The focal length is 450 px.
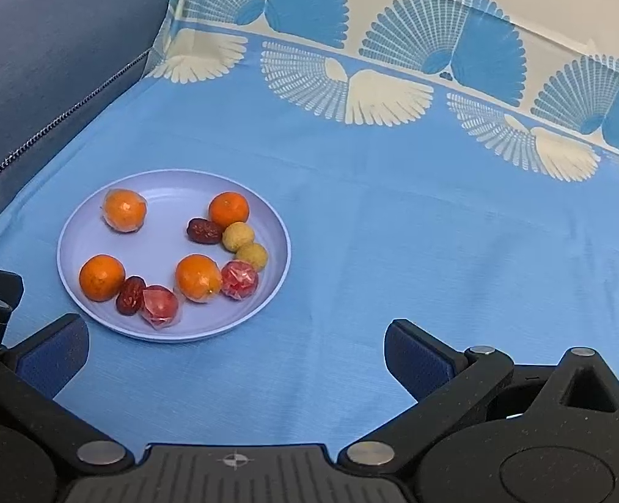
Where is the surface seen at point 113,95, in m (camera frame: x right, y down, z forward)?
(-0.264, -0.214, 0.558)

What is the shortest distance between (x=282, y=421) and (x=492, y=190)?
39.1 cm

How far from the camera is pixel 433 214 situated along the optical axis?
49.3 centimetres

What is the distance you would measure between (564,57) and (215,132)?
57.5 centimetres

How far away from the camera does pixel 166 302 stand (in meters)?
0.33

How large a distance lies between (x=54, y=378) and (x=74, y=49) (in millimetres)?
486

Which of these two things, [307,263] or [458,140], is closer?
[307,263]

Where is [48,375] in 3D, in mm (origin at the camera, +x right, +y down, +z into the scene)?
(-64, 33, 98)

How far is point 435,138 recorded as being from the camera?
60.2 centimetres

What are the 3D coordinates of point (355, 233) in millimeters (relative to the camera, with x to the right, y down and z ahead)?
(46, -18, 455)

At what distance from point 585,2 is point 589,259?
42.6cm

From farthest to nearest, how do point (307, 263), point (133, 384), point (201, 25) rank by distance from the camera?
point (201, 25) → point (307, 263) → point (133, 384)

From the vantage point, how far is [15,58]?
367 mm

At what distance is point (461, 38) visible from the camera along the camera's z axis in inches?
25.18

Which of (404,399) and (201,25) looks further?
(201,25)

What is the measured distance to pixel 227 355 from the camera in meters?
0.34

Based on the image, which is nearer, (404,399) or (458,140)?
(404,399)

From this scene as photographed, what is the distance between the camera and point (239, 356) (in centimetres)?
33.8

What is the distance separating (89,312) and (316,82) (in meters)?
0.49

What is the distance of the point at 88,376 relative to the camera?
299mm

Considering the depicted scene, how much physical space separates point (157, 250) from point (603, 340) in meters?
0.45

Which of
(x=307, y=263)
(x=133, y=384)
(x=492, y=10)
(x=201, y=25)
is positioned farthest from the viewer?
(x=201, y=25)

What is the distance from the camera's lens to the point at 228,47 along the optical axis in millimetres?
671
